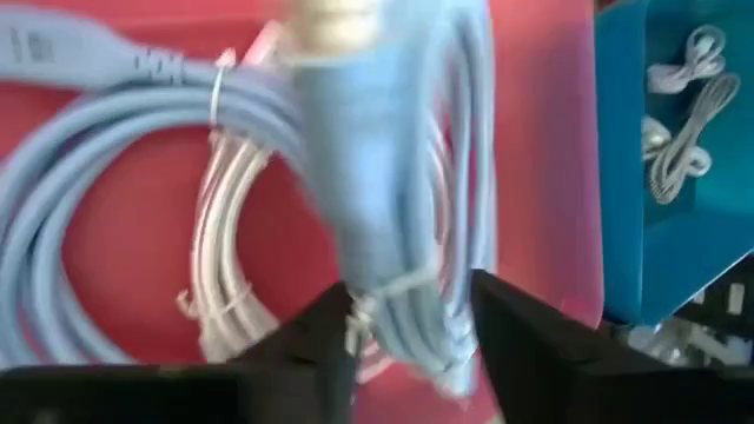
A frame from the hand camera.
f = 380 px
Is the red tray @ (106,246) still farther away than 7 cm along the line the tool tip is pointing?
no
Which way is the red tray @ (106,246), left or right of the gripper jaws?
left
